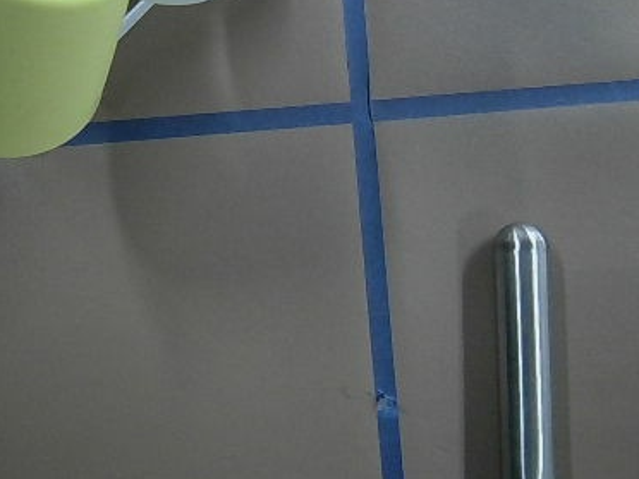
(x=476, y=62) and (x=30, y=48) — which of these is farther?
(x=476, y=62)

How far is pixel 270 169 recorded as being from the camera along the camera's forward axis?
36.0 cm

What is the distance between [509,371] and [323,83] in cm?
15.3

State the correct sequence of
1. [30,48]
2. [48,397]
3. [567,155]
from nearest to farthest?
[30,48], [48,397], [567,155]

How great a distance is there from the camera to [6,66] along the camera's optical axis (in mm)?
219

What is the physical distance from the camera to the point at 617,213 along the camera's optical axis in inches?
14.91

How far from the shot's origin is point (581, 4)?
37.4 cm

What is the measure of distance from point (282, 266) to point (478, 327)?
0.094 m

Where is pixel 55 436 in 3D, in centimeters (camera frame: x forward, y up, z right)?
(35.2, -8.8, -11.8)

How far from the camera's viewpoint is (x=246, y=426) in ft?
1.187

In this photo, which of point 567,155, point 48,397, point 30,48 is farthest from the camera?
point 567,155

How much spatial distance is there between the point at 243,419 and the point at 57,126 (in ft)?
0.549

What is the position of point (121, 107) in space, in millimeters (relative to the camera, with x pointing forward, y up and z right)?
(352, 59, -89)

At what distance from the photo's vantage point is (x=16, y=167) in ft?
1.140

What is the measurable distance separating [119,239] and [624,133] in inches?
9.32

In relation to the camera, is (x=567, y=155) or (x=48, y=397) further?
(x=567, y=155)

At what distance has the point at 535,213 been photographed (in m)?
0.374

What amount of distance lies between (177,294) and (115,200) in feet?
0.166

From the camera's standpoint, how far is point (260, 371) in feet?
1.187

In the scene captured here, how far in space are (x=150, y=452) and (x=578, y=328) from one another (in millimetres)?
204

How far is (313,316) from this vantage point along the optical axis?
0.364 m

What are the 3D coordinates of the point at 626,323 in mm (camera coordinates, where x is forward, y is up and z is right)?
(380, -39, 142)

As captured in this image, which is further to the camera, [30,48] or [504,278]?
[504,278]
